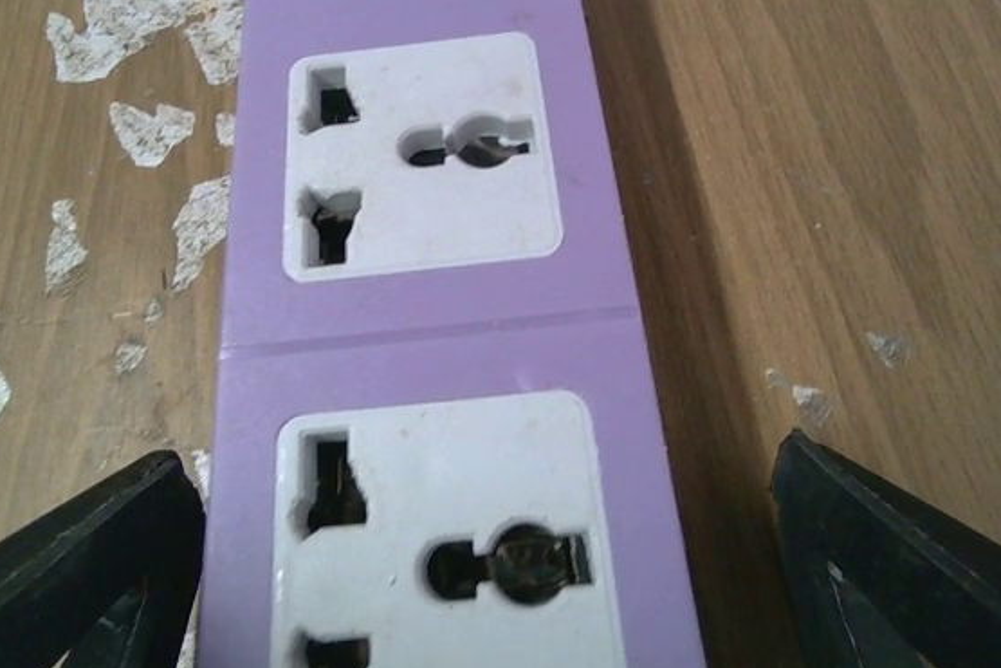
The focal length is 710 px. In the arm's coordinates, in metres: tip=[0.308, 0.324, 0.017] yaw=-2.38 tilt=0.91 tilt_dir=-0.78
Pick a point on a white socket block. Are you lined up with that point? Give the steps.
White socket block: at (455, 470)
Going straight down, the gripper lands at: (487, 489)
Error right in the image ~ -0.001 m
Error up in the image ~ -0.001 m
Image right, in the arm's axes = (cos(yaw), sin(yaw)) = (cos(-2.38), sin(-2.38)) = (-0.724, -0.690)
Image up, in the arm's axes = (-sin(yaw), cos(yaw)) = (0.690, -0.724)
Move = error right * image right + error up * image up = -0.001 * (-0.724, -0.690) + (-0.001) * (0.690, -0.724) = (0.000, 0.001) m
Goal = tip + move = (0.308, 0.324) + (0.000, 0.001) = (0.308, 0.325) m
Length of the move = sqrt(0.000**2 + 0.001**2) = 0.001 m
Lined up (within 0.02 m)? 0.001 < 0.02, so yes
